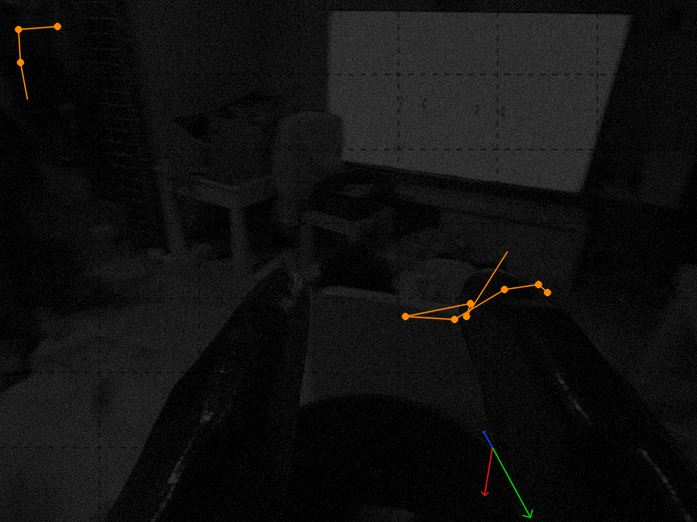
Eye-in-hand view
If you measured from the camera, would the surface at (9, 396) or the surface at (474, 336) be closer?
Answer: The surface at (474, 336).
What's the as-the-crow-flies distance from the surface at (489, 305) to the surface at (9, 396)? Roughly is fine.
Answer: 1.36 metres.
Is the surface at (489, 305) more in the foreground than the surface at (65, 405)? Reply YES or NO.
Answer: YES.
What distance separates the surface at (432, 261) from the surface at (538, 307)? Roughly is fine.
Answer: 1.23 metres.
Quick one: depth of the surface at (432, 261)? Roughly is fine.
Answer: 1.29 metres.
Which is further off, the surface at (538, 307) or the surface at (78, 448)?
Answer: The surface at (78, 448).
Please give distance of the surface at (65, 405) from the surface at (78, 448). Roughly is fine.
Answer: 0.15 metres.
